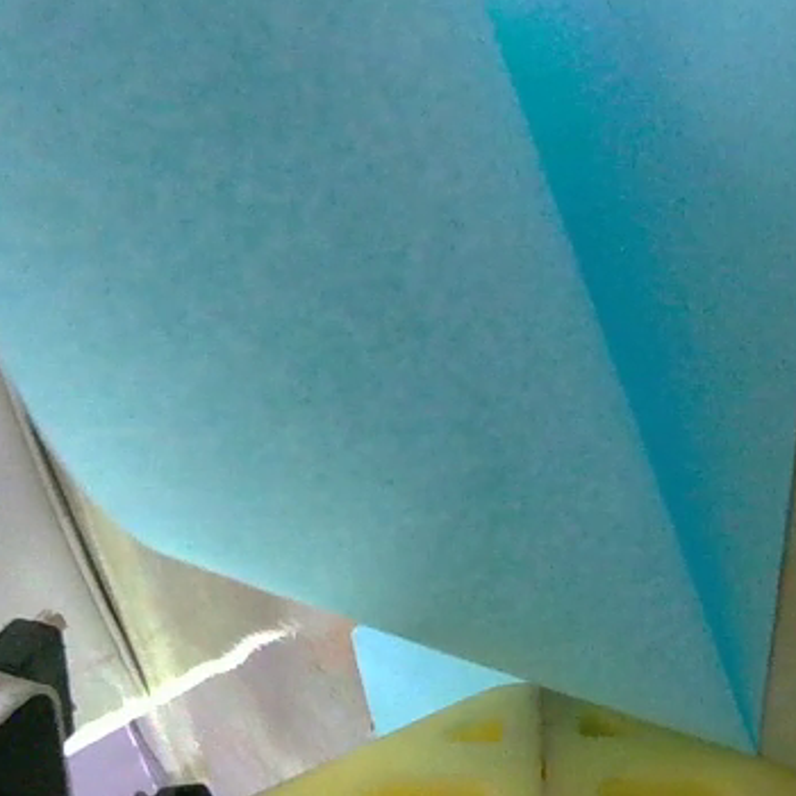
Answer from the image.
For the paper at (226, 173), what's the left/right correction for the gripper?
22 mm left or so.
